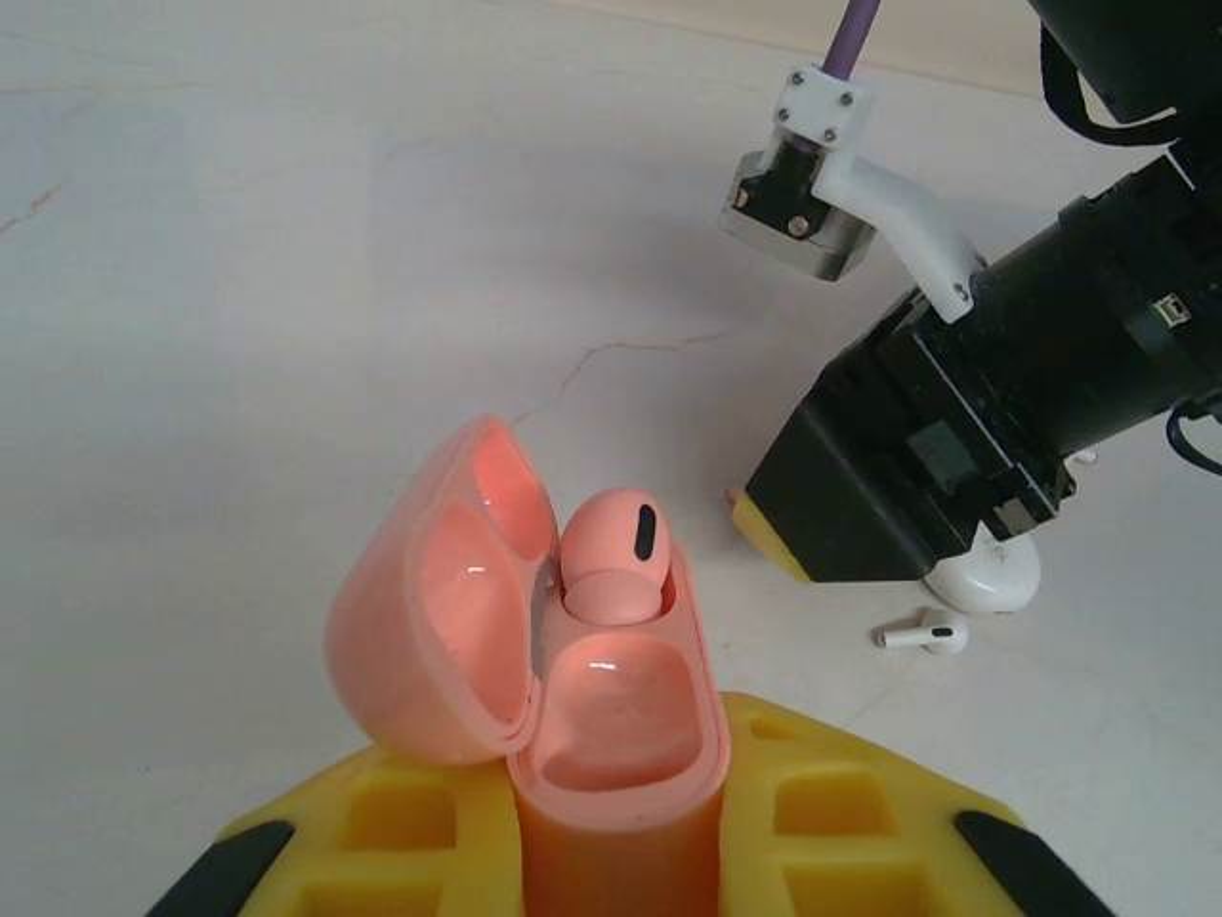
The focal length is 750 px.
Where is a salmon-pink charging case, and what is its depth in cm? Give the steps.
Location: (613, 736)
Edges: (375, 536), (720, 782)
Apparent span = √((720 − 375)² + (782 − 536)²) = 424 px
Physical span ≈ 3.9 cm
Distance from the camera = focal length × physical span / apparent span = 750 × 3.9 / 424 = 6.9 cm
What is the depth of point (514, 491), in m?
0.10
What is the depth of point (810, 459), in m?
0.21
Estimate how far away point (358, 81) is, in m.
0.37
